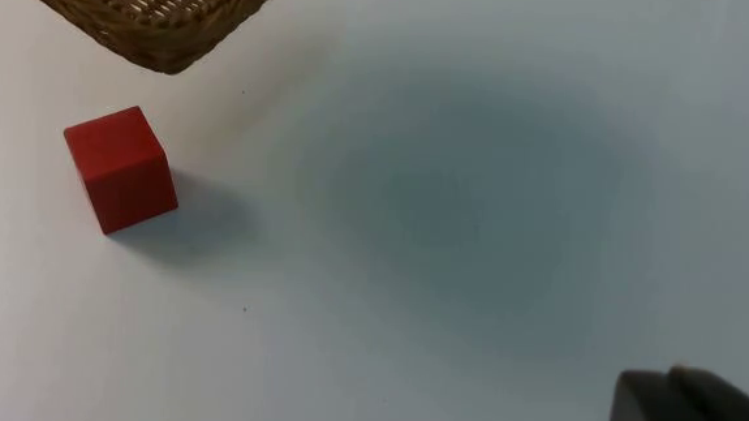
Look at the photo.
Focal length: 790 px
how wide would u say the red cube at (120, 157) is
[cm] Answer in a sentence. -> It measures about 4.8 cm.
